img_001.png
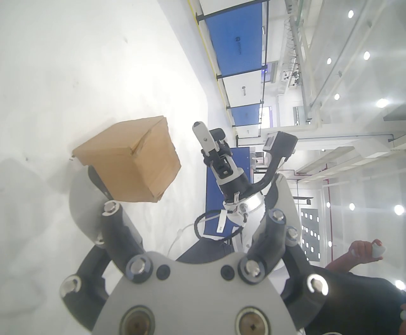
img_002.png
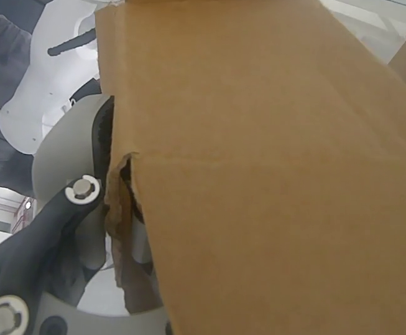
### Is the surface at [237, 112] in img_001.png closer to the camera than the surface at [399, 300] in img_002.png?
no

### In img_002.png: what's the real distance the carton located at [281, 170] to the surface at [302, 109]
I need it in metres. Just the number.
0.03

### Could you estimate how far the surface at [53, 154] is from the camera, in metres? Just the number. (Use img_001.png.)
0.15

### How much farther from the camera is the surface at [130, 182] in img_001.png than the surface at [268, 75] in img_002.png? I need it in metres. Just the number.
0.05

